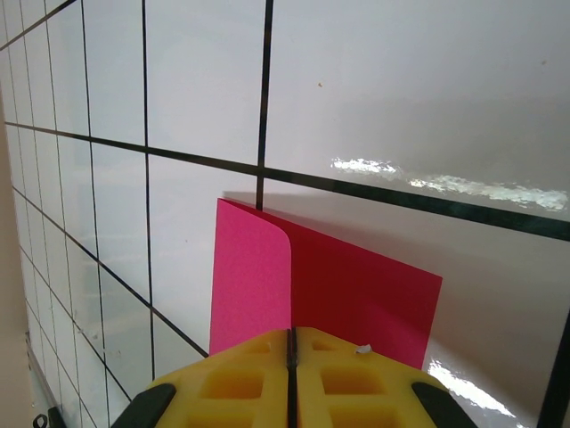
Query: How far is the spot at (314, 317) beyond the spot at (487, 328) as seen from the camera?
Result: Roughly 34 millimetres.
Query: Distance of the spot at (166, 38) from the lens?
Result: About 170 millimetres from the camera.
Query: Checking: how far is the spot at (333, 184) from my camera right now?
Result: The spot at (333, 184) sits about 110 millimetres away.
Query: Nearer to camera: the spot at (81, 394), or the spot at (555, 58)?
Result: The spot at (555, 58), I think.
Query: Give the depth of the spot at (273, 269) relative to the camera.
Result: It's about 130 millimetres away.
